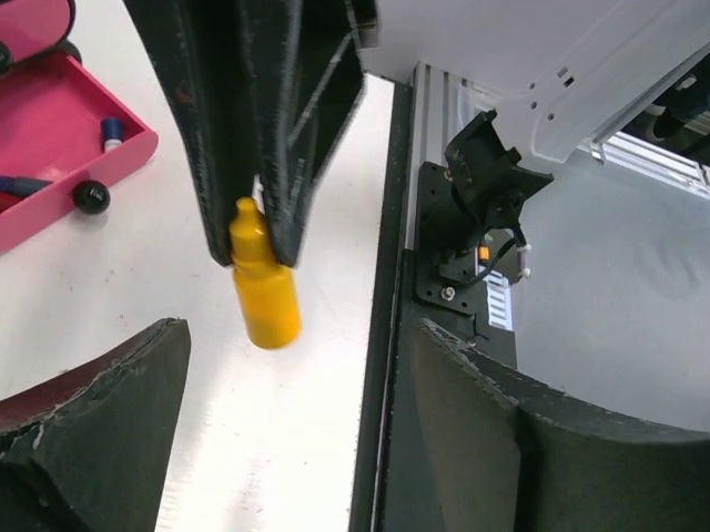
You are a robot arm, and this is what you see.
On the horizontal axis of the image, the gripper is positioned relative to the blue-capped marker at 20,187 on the right.
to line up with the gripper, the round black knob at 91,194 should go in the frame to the right.
